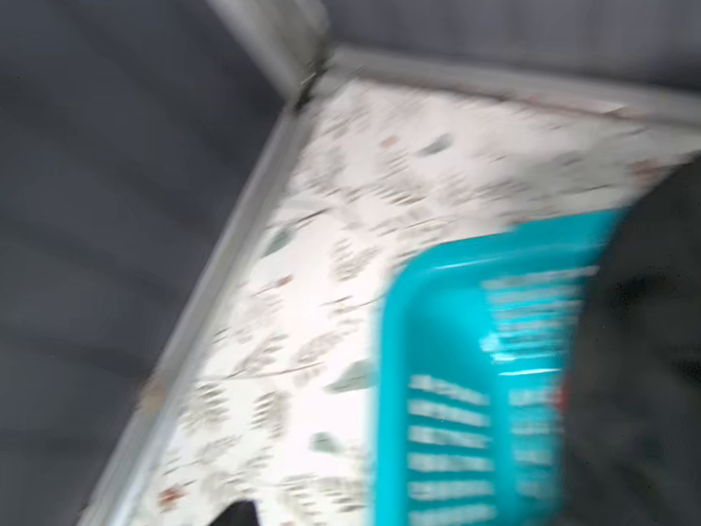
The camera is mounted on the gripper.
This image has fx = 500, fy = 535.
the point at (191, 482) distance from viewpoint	14.2 inches
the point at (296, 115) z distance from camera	19.2 inches
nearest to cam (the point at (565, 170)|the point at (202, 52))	The point at (565, 170)
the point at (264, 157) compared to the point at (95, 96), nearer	The point at (95, 96)
